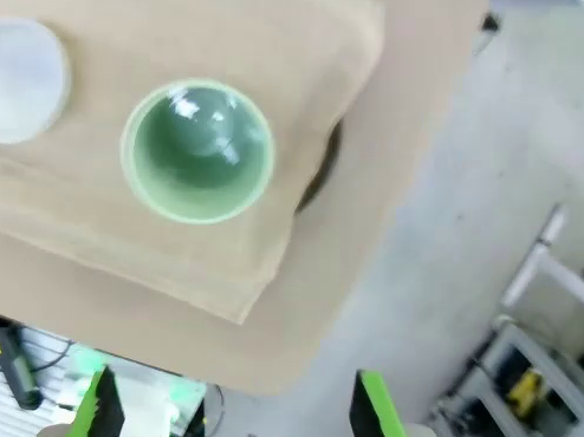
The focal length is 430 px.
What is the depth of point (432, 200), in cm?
138.6
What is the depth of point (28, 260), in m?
0.45
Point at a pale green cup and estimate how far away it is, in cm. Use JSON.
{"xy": [198, 151], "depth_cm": 40.3}
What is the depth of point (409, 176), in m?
0.43
